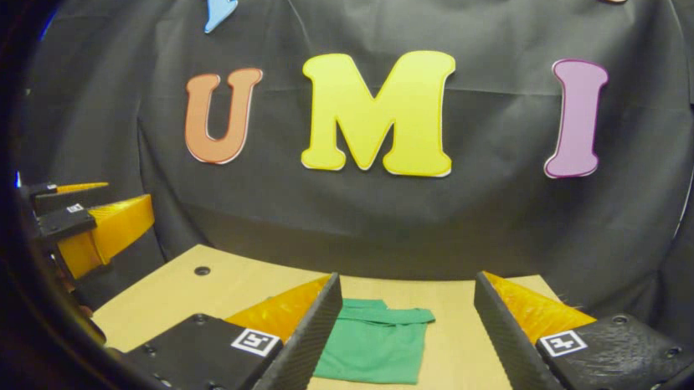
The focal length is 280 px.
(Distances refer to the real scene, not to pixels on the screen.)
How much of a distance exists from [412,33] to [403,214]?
1.211ft

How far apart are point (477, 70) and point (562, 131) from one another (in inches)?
7.81

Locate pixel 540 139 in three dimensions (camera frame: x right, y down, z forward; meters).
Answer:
(0.322, -0.101, 0.354)

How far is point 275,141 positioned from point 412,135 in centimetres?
26.6

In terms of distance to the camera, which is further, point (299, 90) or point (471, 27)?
point (299, 90)

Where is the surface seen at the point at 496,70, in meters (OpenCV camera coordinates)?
(0.237, -0.231, 0.344)

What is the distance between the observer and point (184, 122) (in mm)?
576

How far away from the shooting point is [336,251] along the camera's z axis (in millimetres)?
563

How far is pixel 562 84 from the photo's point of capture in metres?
0.309

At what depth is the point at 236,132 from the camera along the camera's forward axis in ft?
1.754

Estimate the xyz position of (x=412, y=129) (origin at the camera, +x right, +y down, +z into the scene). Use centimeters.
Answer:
(10.6, -12.3, 42.0)

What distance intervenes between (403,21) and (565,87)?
1.050 feet

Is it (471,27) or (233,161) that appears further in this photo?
(233,161)

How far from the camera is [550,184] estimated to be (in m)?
0.383

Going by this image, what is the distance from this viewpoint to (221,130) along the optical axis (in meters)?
0.547

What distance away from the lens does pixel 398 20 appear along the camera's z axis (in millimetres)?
365

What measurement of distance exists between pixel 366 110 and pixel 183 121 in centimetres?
48.7

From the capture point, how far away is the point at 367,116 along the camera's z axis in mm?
438

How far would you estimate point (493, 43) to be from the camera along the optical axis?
32.7 centimetres

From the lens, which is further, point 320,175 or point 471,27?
point 320,175

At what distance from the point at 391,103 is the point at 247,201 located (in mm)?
394
